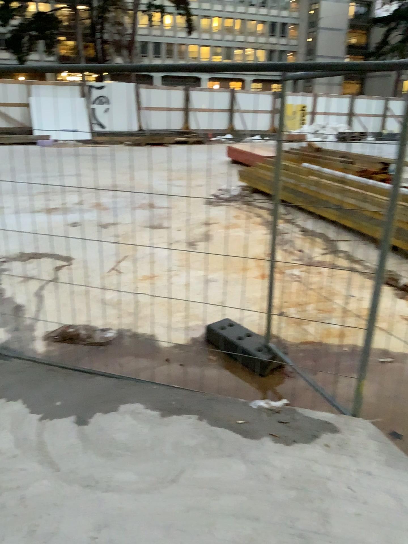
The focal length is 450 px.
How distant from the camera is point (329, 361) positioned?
330cm

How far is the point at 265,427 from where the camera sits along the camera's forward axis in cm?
228

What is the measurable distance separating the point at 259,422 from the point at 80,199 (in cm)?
157

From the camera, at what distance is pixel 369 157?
79.0 inches

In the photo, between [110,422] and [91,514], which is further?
[110,422]

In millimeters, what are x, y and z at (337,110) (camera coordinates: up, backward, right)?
(685, -1987, 594)

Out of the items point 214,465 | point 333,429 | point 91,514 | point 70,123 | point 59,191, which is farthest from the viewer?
point 59,191

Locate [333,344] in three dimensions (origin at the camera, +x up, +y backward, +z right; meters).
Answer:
(-0.62, -3.56, 1.03)

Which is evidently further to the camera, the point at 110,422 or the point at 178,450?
the point at 110,422

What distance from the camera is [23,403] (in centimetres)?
249

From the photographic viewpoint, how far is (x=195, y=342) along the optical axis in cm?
358

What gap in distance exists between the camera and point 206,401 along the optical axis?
2502 millimetres

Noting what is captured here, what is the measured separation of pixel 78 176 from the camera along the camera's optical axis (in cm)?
252

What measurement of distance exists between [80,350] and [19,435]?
107 centimetres

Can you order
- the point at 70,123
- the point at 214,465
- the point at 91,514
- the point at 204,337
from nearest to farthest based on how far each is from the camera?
the point at 91,514, the point at 214,465, the point at 70,123, the point at 204,337

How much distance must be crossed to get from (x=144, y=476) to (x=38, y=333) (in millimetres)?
1975

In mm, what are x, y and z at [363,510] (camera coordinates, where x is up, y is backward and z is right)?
(-967, -1786, 635)

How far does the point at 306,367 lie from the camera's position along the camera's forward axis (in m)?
3.22

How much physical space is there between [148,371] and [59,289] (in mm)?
1469

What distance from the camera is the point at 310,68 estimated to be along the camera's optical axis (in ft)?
7.27

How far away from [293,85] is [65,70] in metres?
1.27

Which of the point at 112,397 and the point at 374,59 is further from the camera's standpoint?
the point at 112,397

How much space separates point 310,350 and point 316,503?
1.72m
